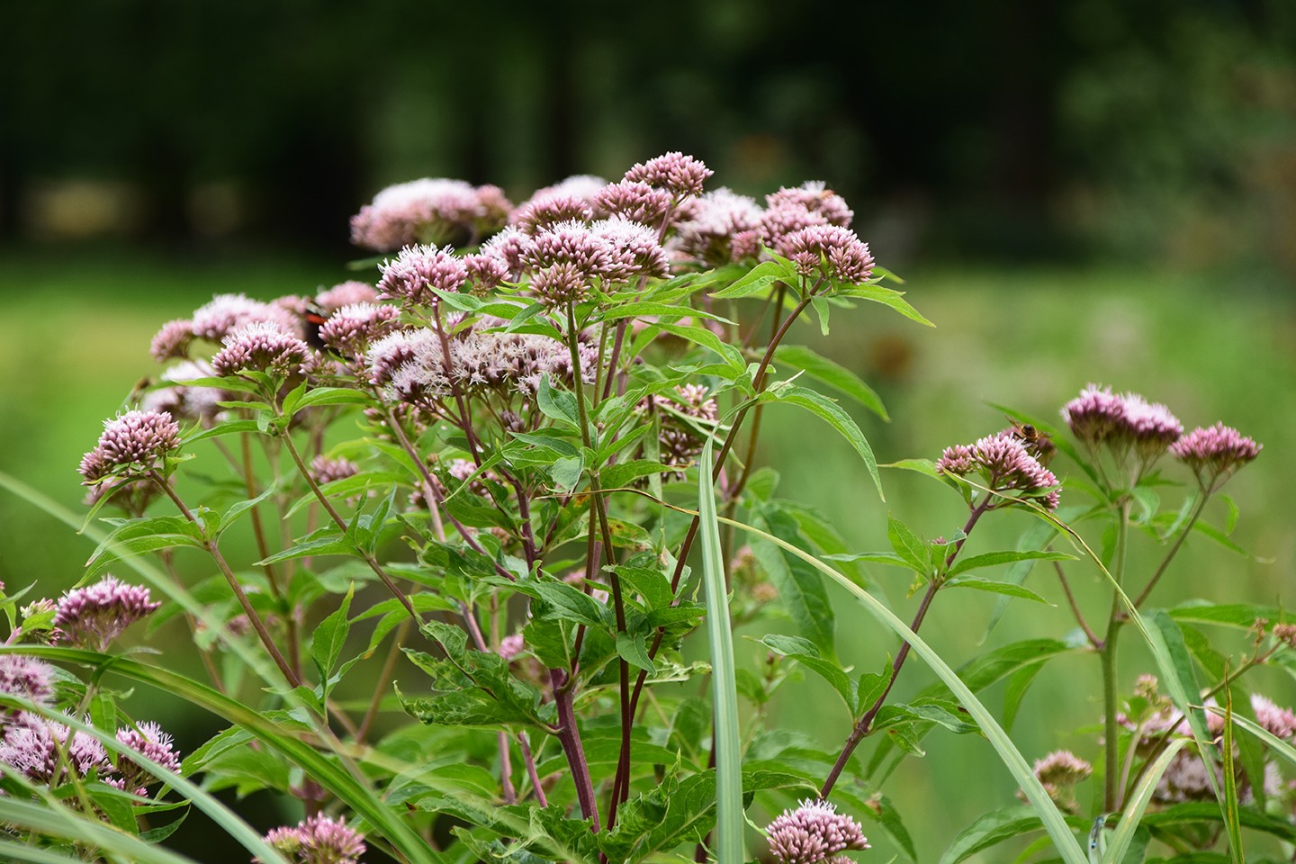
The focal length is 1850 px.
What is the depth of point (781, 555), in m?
0.81
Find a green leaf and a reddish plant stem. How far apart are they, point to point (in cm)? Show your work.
Green leaf: pixel (795, 580), depth ≈ 80.2 cm
Reddish plant stem: pixel (573, 746), depth ≈ 71.0 cm
Gap in the image plane ≈ 10.8 cm
Depth gap = 80.2 − 71.0 = 9.2 cm
Total distance = √(gap in the image plane² + depth gap²) = √(10.8² + 9.2²) = 14.2 cm
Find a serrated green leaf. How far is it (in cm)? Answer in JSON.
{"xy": [1006, 559], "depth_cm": 71.1}
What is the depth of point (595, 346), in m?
0.74
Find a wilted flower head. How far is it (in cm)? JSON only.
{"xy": [429, 214], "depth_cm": 88.5}
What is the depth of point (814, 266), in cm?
71.0
